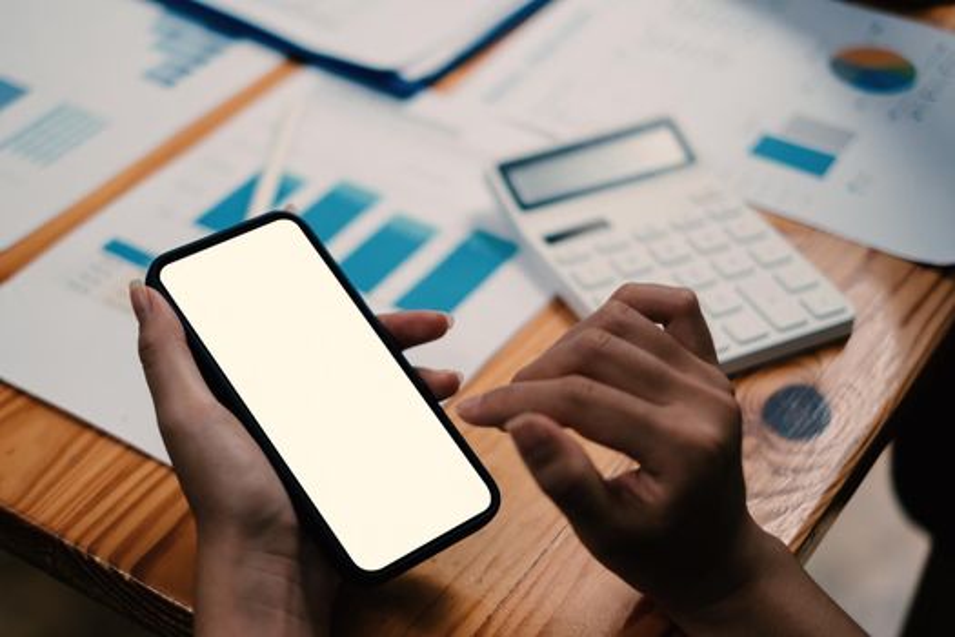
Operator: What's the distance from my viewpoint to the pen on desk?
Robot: 79.4 centimetres.
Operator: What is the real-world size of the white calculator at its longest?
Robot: 17.3 centimetres.
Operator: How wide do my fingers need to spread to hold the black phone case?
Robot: 6.2 centimetres.
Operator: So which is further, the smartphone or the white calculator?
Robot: The white calculator.
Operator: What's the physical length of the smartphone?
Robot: 15.0 centimetres.
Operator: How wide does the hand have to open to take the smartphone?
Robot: 6.4 centimetres.
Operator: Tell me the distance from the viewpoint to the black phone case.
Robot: 61.9 centimetres.
